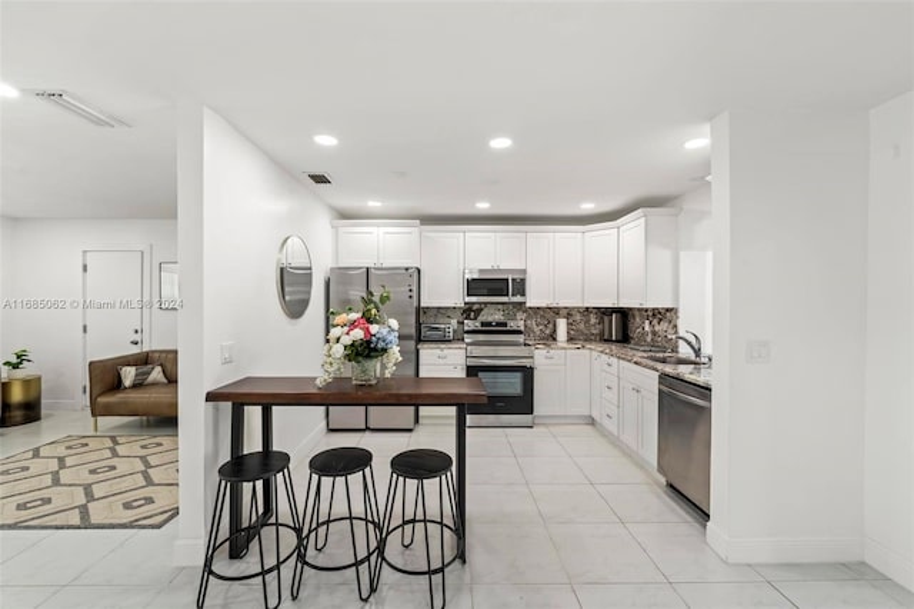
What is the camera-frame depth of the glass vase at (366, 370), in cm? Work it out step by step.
Edge pixels: (351, 371), (380, 371)
True size across the view ≈ 17.2 cm
Size in the image = 380 − 351 = 29 px
Focal length ≈ 440 px
Distance = focal length × true size ÷ size in the image = 440 × 17.2 ÷ 29 = 261.0 cm
